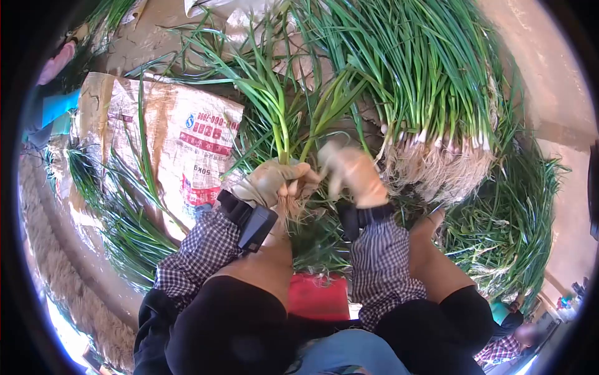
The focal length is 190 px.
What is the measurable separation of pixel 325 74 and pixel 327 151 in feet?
0.822

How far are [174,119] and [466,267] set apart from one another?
1.126 m

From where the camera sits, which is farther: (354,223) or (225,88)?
(225,88)

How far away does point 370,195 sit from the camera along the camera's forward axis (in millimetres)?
309

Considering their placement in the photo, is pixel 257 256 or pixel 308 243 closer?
pixel 257 256

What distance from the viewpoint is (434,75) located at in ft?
1.044

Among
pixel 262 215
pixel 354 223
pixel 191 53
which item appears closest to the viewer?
pixel 262 215

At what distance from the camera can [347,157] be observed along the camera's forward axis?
31.9cm

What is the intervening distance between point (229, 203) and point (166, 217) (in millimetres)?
367

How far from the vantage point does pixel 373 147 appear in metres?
0.480

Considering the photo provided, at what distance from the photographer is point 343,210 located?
12.78 inches

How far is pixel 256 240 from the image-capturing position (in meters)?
0.255

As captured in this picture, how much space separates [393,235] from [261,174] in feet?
0.769

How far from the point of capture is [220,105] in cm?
36.9

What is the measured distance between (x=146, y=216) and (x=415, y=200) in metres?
0.835

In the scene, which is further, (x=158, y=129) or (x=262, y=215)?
(x=158, y=129)

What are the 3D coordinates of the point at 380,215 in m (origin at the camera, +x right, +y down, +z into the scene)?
(0.116, 0.046, 0.306)

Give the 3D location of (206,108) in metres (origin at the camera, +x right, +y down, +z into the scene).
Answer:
(-0.249, -0.187, 0.377)

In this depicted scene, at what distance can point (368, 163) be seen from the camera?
0.316 meters

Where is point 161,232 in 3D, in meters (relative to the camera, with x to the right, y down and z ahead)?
(-0.488, 0.146, 0.472)

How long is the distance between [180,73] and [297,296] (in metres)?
0.733

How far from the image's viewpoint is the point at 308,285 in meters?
0.526

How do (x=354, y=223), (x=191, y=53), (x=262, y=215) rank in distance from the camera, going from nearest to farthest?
1. (x=262, y=215)
2. (x=354, y=223)
3. (x=191, y=53)
